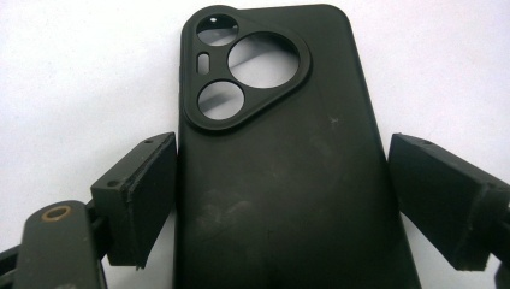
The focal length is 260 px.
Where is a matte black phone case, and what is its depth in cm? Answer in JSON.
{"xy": [289, 222], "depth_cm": 7.9}
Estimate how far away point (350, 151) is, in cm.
8.5
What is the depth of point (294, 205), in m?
0.080
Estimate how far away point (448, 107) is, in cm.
11.3
